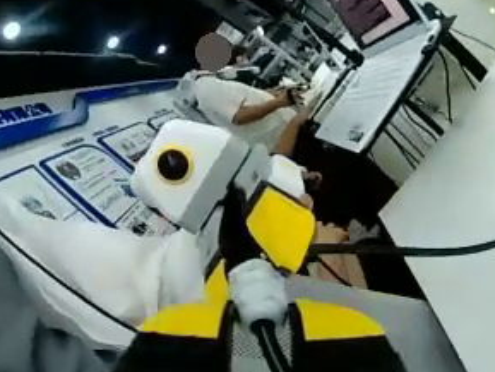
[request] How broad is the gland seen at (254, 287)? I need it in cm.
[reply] It measures about 2.0 centimeters.
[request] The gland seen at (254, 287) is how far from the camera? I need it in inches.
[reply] That's 4.7 inches.
